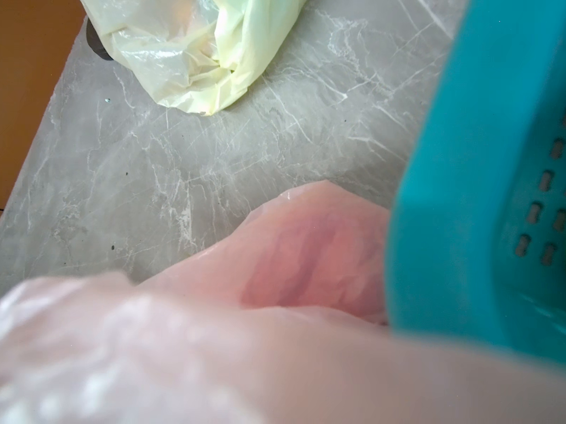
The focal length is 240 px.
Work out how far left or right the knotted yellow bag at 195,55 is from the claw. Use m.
Left 0.070 m
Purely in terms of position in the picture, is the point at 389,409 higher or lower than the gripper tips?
Lower
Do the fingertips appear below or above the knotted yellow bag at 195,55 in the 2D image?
Below
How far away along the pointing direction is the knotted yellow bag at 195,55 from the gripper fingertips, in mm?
137 mm
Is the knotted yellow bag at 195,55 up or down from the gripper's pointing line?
Up
